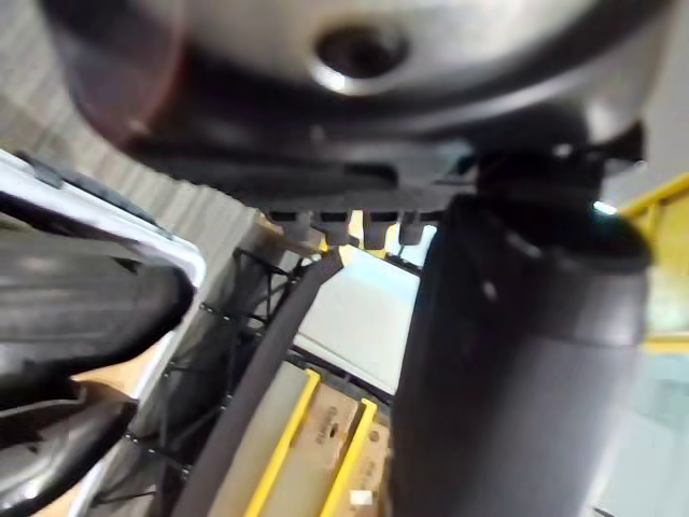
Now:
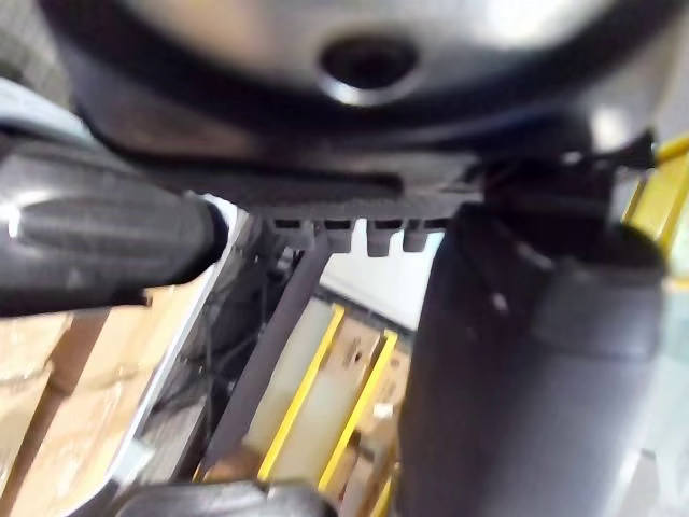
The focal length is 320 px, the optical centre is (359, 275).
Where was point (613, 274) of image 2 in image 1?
on the gripper
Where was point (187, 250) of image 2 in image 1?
[143, 317]
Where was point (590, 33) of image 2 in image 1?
on the gripper
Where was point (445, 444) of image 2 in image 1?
on the gripper
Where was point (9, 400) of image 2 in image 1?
out of view
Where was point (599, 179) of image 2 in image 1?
on the gripper
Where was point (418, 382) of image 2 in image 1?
on the gripper
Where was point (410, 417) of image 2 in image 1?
on the gripper
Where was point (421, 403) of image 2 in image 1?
on the gripper
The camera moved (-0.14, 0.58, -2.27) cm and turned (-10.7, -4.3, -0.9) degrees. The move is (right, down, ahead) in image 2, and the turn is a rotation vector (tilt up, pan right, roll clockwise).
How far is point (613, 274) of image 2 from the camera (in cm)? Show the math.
In image 1: it moves with the camera, so can't triangulate
Depth by eye ≈ 4.2 cm
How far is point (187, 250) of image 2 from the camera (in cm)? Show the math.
In image 1: (143, 317)
Lens distortion: small
Without the rotation = (143, 317) rotated by (10.7, 4.3, 0.9) degrees = (177, 253)
Parallax in x = 177 − 187 = -10 px
Pixels from centre = 177 − 359 = -182 px
Depth = (focal length × move right − pixels from centre × move ahead) ÷ parallax = (320 × (-0.14) − (-182) × (-2.27)) ÷ (-10) = (-44.8 − 413.14) ÷ (-10) = -457.94 ÷ (-10) = 45.8 cm
